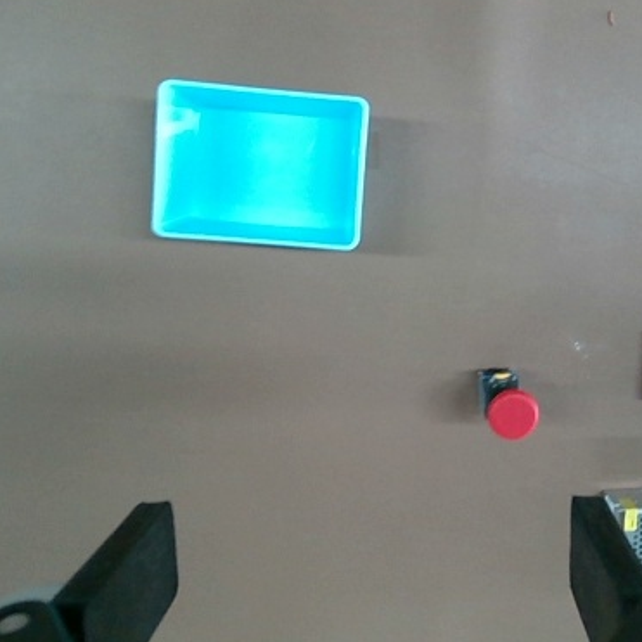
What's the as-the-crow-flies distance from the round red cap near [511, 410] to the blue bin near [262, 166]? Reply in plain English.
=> Somewhere around 273 millimeters.
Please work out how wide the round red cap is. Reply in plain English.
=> Roughly 40 millimeters.
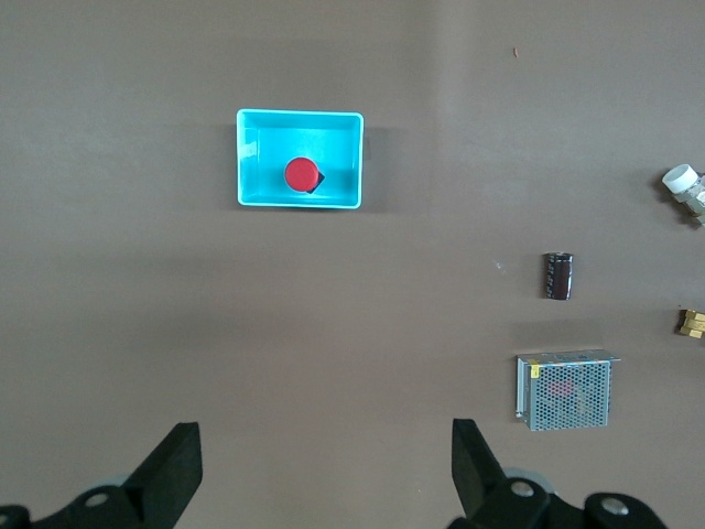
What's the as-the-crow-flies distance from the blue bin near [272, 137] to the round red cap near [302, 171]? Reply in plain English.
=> Somewhere around 103 millimeters.
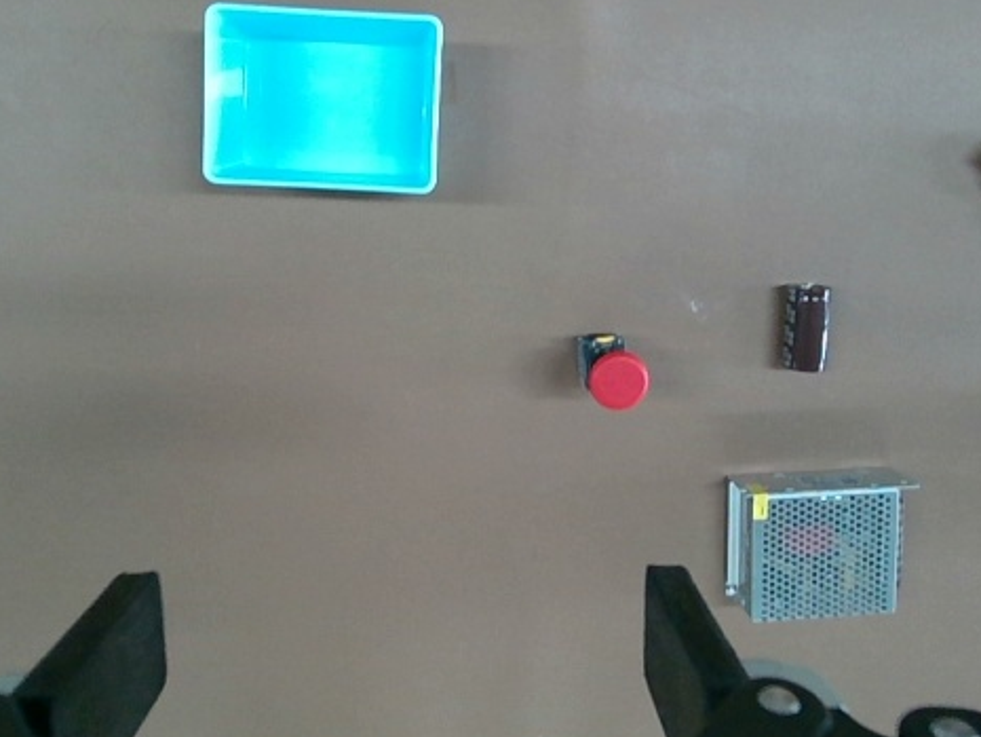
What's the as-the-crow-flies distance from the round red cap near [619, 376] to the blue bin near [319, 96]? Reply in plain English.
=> Somewhere around 280 millimeters.
